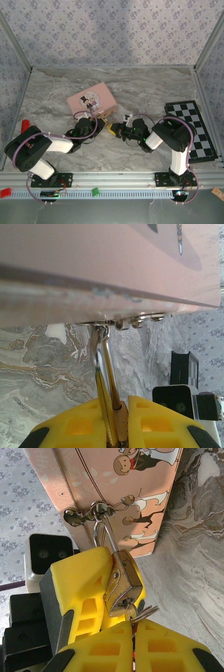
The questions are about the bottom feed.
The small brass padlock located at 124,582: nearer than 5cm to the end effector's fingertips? Yes.
